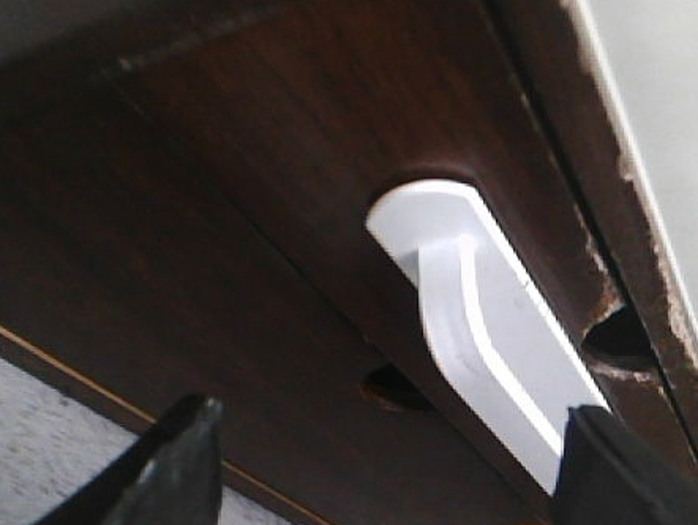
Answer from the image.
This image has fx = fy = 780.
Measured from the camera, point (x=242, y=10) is 15 cm away.
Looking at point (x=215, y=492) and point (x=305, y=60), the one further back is point (x=305, y=60).
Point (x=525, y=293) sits 21 cm from the camera.
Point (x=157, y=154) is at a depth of 18 cm.
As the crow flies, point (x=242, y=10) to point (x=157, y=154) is 5 cm.
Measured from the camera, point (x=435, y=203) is 19 cm away.
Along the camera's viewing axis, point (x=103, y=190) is 19 cm out.
